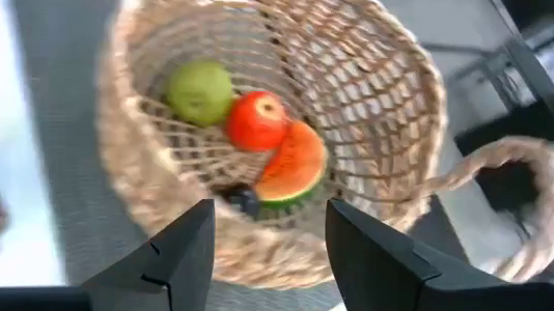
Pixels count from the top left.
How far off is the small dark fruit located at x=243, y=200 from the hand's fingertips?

10.5 in.

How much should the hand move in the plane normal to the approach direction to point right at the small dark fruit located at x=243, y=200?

Left: 0.6 in / down: 4.6 in.

